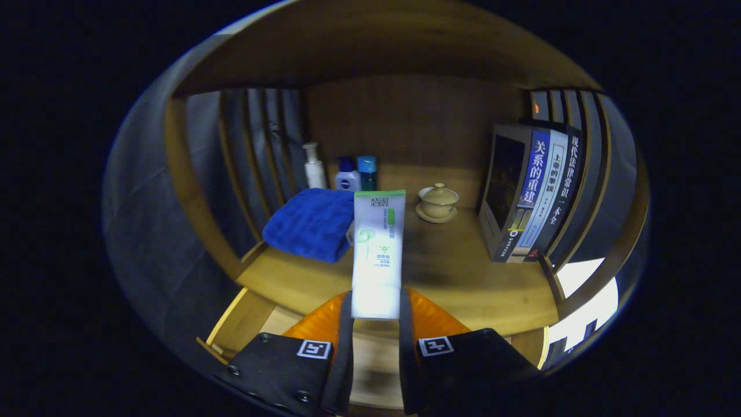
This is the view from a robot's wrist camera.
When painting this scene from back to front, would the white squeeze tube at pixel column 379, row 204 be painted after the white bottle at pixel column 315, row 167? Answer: yes
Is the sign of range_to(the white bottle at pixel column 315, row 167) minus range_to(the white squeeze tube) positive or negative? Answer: positive
